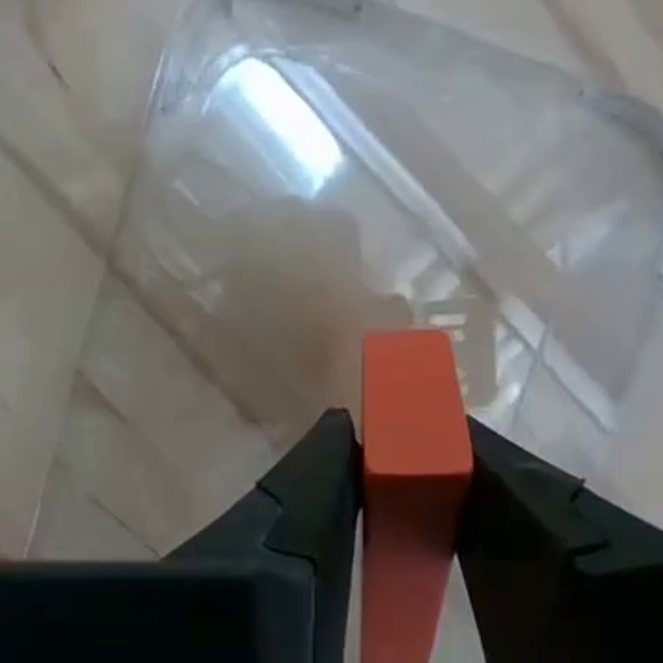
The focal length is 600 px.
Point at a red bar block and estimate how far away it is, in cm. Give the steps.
Location: (418, 461)
Edges: (365, 496), (465, 496)
Size in the image = 465 - 365 = 100 px
Real size: about 1.5 cm
Distance = focal length * real size / size in the image = 600 * 1.5 / 100 = 9.0 cm
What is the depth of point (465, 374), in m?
0.167
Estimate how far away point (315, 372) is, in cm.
16.4
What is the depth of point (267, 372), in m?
0.163
